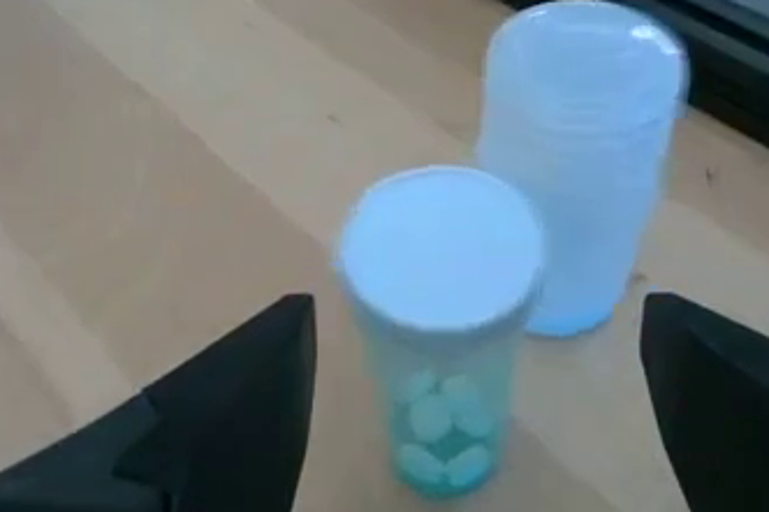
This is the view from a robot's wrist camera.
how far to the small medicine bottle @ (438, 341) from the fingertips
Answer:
0.8 inches
